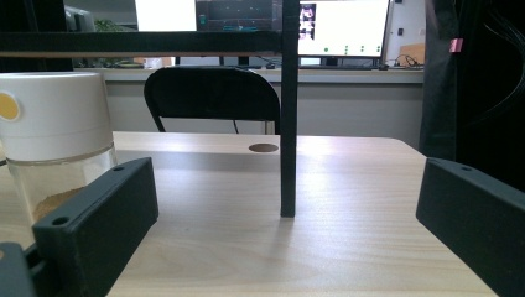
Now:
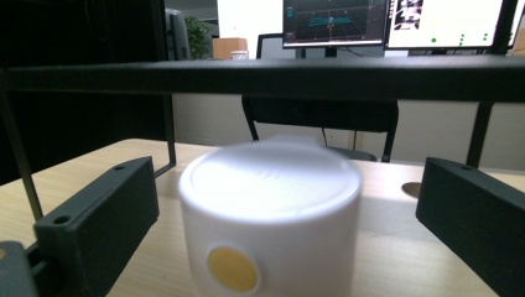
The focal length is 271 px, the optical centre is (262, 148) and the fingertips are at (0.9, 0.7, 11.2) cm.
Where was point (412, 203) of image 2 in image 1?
[255, 155]
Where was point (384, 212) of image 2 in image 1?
[233, 159]
